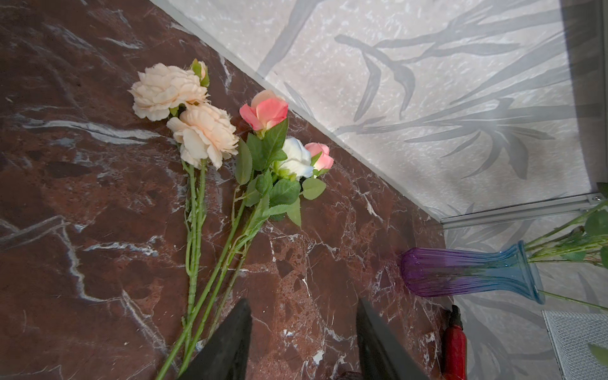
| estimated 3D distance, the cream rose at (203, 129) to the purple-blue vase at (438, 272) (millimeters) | 514 |
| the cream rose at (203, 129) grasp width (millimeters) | 62 |
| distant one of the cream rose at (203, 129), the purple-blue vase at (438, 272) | purple-blue vase |
